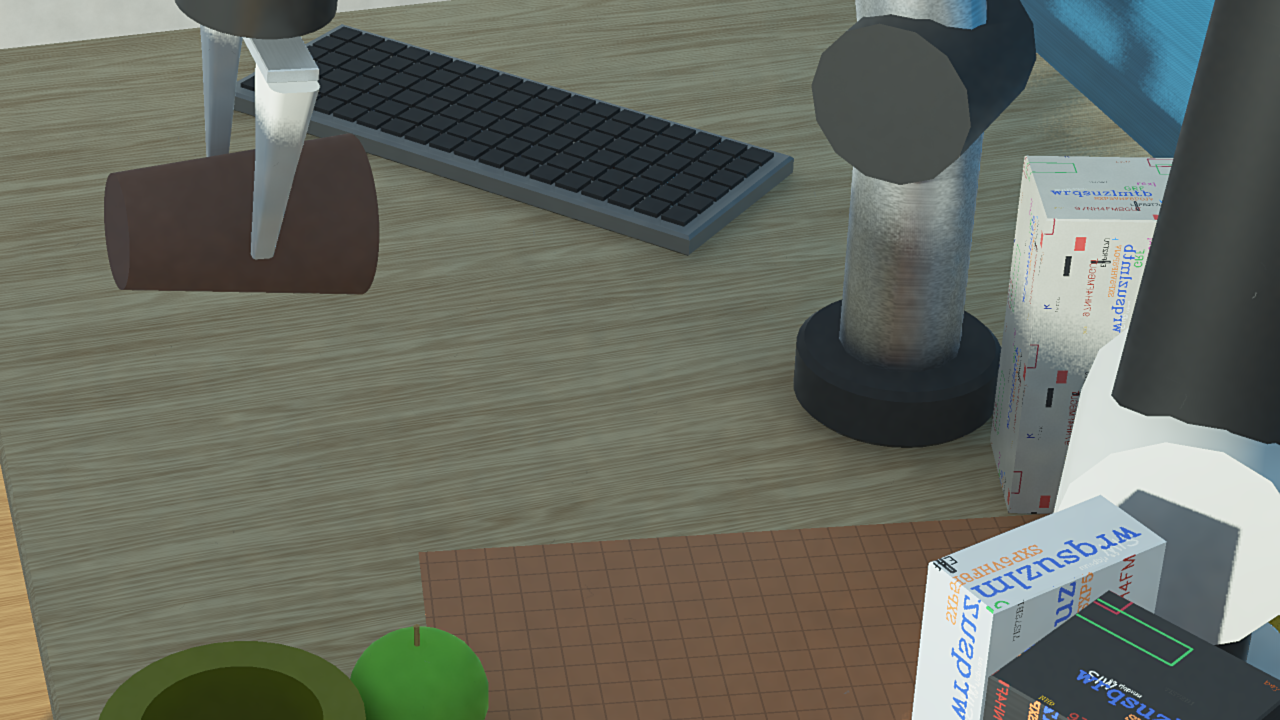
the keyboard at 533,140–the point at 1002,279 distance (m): 0.3
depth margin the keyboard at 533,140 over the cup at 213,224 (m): 0.5
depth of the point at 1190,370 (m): 1.0
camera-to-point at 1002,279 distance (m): 1.5
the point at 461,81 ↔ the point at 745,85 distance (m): 0.2
